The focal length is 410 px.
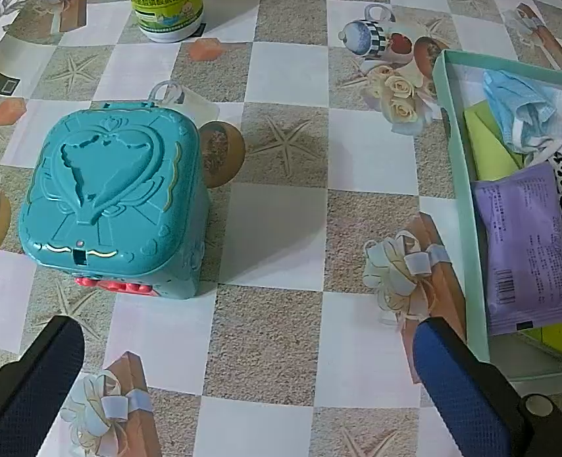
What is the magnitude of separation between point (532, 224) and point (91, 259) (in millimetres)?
230

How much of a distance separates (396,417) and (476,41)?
320 mm

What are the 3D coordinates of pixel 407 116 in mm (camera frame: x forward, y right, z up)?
(281, 95, 82)

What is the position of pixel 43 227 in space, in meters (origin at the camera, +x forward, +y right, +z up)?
(0.153, -0.102, -0.001)

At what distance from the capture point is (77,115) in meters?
0.177

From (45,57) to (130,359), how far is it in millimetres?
280

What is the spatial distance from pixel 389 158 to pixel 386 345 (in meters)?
0.125

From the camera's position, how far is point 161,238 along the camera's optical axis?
0.505 feet

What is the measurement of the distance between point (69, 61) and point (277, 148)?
21.1 centimetres

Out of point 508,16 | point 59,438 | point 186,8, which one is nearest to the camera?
point 59,438

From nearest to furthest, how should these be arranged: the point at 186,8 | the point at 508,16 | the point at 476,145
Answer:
the point at 476,145
the point at 186,8
the point at 508,16

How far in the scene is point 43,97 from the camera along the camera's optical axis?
0.935 feet

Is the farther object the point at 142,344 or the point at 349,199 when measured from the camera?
the point at 349,199

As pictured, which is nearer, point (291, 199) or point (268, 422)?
point (268, 422)

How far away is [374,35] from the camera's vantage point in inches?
12.36

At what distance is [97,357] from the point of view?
21.5 centimetres

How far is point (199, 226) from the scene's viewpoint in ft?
0.689

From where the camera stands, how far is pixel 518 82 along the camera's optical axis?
0.791 feet

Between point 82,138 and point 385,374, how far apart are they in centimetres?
20.2

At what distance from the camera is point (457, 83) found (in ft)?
0.950

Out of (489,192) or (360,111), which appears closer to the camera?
(489,192)

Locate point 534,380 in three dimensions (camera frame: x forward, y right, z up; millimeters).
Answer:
(209, 163, -98)

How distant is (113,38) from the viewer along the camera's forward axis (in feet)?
1.033
